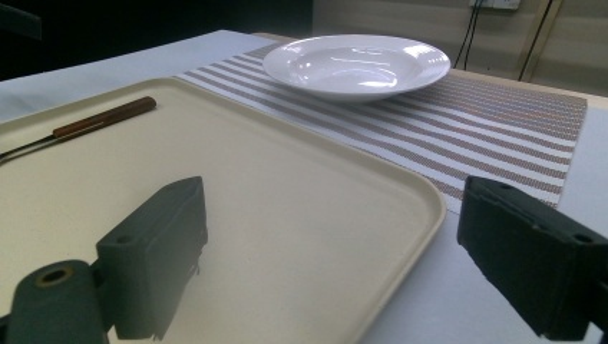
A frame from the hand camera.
Q: How far back from the lens is the spot at pixel (179, 224)?
A) 0.798 metres
B) 0.166 metres
C) 0.364 metres
D) 0.076 metres
A: D)
Q: Pick the nearer of the spot at pixel (356, 65) and the spot at pixel (413, 178).
A) the spot at pixel (413, 178)
B) the spot at pixel (356, 65)
A: A)
Q: what depth is the spot at pixel (195, 122) at
A) 0.313 metres
B) 0.519 metres
C) 0.188 metres
A: A)
Q: At what distance from the camera does the spot at pixel (422, 158) appear?
A) 0.122 metres
B) 0.255 metres
A: B)
Q: Distance from the spot at pixel (580, 220) to the spot at pixel (413, 178)?
A) 0.064 metres
B) 0.103 metres
A: B)
Q: Of the spot at pixel (580, 220) and the spot at pixel (276, 46), which one is farther from the camera?
A) the spot at pixel (580, 220)
B) the spot at pixel (276, 46)
A: B)
